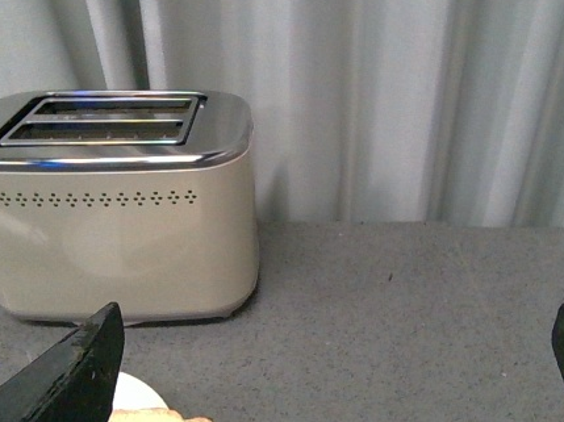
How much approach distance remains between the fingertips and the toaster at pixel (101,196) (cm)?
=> 28.0
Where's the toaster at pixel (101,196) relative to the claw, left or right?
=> left
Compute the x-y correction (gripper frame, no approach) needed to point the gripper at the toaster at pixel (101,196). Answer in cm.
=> left 15.2, down 13.3
